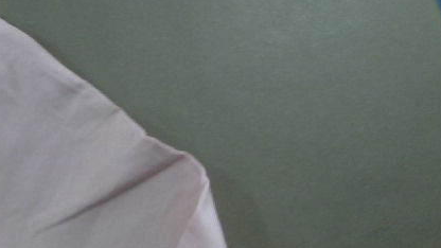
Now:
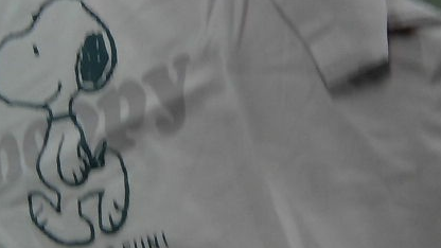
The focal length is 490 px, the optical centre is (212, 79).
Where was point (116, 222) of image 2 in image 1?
out of view
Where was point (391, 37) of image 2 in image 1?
out of view
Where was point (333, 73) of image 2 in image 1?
out of view
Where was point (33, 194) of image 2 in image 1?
out of view
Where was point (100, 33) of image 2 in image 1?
out of view
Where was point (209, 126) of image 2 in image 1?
out of view
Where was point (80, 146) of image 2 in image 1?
out of view
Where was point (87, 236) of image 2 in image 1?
out of view
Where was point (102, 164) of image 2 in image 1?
out of view
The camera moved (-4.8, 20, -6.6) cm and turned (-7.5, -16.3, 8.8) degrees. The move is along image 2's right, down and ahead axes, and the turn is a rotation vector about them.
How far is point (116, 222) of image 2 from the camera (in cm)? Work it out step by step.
Same point in image 1: out of view, so can't triangulate
Depth by eye ≈ 30.9 cm
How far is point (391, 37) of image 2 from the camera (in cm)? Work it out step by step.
Same point in image 1: out of view, so can't triangulate
Depth by eye ≈ 25.0 cm
